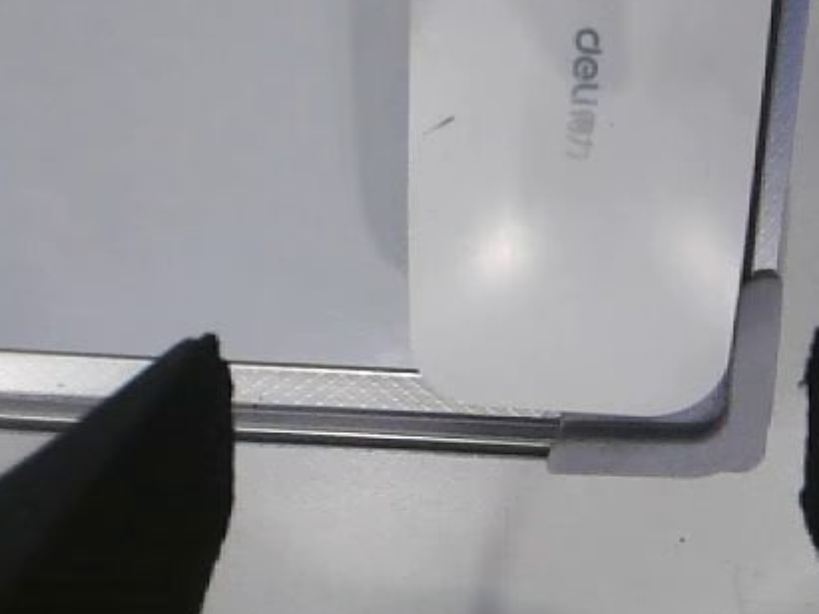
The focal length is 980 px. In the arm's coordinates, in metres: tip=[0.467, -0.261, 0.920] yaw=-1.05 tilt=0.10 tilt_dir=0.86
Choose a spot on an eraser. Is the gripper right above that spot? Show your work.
Eraser: pixel (578, 86)
Going straight down, the gripper lands at: (518, 190)
Gap right in the picture ≈ 0.011 m
Gap up in the picture ≈ 0.021 m
Picture right, in the arm's axes = (cos(yaw), sin(yaw)) = (cos(-1.05), sin(-1.05)) = (0.498, -0.867)
Picture up, in the arm's axes = (-sin(yaw), cos(yaw)) = (0.867, 0.498)
Move = gap right × picture right + gap up × picture up = 0.011 × (0.498, -0.867) + 0.021 × (0.867, 0.498) = (0.024, 0.001) m
New position = tip + move = (0.467, -0.261) + (0.024, 0.001) = (0.491, -0.260) m
Length of the move = √(0.024² + 0.001²) = 0.024 m
Lined up (within 0.02 m)? 0.024 ≥ 0.02, so no
